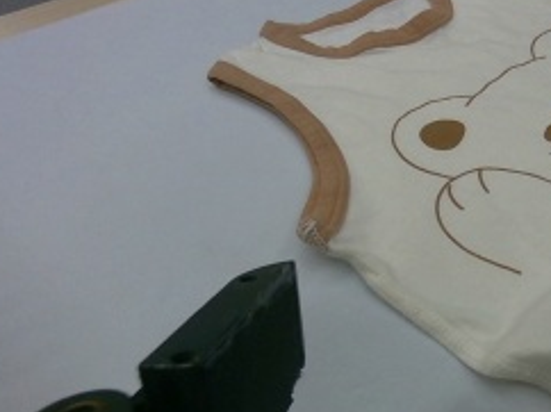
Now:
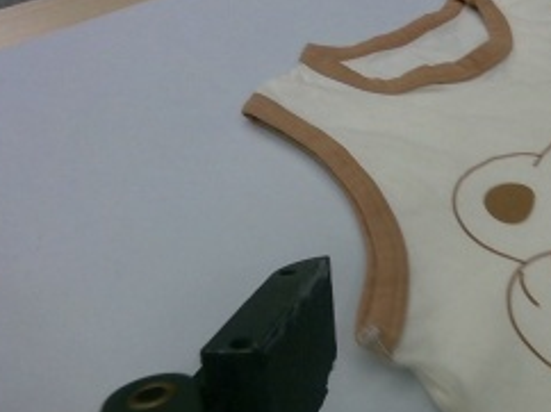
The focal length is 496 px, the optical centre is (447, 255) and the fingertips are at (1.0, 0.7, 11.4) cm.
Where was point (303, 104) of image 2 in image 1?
[261, 68]
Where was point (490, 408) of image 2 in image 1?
[415, 284]
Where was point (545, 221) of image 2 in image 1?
[473, 147]
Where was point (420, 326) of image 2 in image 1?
[356, 228]
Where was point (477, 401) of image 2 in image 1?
[403, 280]
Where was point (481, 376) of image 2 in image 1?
[409, 262]
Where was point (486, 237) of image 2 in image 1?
[419, 161]
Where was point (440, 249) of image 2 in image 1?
[379, 171]
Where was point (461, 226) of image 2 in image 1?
[398, 153]
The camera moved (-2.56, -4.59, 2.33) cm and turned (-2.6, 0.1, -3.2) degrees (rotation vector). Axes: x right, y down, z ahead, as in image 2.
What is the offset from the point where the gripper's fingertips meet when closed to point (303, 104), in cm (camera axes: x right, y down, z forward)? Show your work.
Same point in image 1: (261, 68)
Lens distortion: small
Corrected for the turn = (261, 68) rotated by (2.6, -0.1, 3.2) degrees = (268, 31)
Parallax in y = 31 - 104 = -73 px
Pixels from centre = 31 - 255 = -224 px
Depth = (focal length * move down - pixels from centre * move ahead) / parallax = (496 * (-4.59) - (-224) * 2.33) / (-73) = (-2276.64 - (-521.92)) / (-73) = -1754.72 / (-73) = 24.0 cm
Right of the camera = (x - centre x) * depth / focal length = (303 - 447) * 24.0 / 496 = -7.0 cm
Down from the camera = (y - centre y) * depth / focal length = (104 - 255) * 24.0 / 496 = -7.3 cm
Offset = (right, down, depth) - fingertips = (-7.0, -7.3, 24.0) - (1.0, 0.7, 11.4) = (-8.0, -8.0, 12.6) cm
Between the fingers? no
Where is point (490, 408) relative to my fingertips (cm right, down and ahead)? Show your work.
Same point in image 1: (415, 284)
Lens distortion: small
Corrected for the turn = (415, 284) rotated by (2.6, -0.1, 3.2) degrees = (413, 260)
Parallax in y = 260 - 408 = -148 px
Pixels from centre = 260 - 255 = 5 px
Depth = (focal length * move down - pixels from centre * move ahead) / parallax = (496 * (-4.59) - 5 * 2.33) / (-148) = (-2276.64 - 11.65) / (-148) = -2288.29 / (-148) = 15.5 cm
Right of the camera = (x - centre x) * depth / focal length = (490 - 447) * 15.5 / 496 = 1.3 cm
Down from the camera = (y - centre y) * depth / focal length = (408 - 255) * 15.5 / 496 = 4.8 cm
Offset = (right, down, depth) - fingertips = (1.3, 4.8, 15.5) - (1.0, 0.7, 11.4) = (0.3, 4.1, 4.1) cm
Between the fingers? no
